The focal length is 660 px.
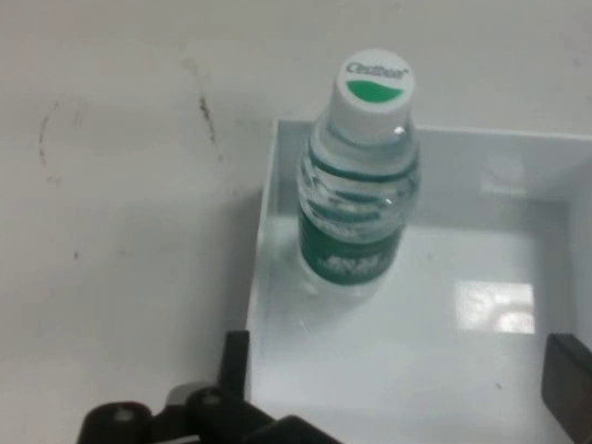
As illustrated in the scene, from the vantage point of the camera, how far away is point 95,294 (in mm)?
417

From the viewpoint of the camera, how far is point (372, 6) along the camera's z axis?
0.51m

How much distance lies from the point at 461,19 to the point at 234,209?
22.8cm

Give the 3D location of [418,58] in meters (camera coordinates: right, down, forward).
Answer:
(0.090, -0.120, 0.491)

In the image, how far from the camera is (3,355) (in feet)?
1.32

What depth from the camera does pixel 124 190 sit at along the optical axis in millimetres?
448

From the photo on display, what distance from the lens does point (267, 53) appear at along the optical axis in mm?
495

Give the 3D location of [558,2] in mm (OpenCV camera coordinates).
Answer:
(198, -166, 511)

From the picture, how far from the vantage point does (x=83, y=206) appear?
443 mm

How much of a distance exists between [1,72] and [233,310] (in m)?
0.25

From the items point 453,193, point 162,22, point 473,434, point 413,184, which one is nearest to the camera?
point 413,184

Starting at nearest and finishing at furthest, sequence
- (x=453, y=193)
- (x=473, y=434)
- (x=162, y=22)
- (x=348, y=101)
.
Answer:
(x=348, y=101) → (x=473, y=434) → (x=453, y=193) → (x=162, y=22)

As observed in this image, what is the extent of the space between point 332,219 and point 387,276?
0.360 feet

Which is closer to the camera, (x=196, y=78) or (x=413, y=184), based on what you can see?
(x=413, y=184)

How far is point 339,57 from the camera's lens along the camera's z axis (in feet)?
1.62

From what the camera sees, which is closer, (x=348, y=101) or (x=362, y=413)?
(x=348, y=101)

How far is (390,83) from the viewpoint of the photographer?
27.9cm

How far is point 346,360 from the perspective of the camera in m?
0.40

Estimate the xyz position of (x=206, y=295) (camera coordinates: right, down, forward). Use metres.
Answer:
(-0.057, 0.047, 0.417)

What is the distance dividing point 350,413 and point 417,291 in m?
0.09

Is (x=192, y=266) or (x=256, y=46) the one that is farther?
(x=256, y=46)

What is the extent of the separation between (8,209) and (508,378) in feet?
1.10

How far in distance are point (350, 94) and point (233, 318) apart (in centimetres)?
18.5
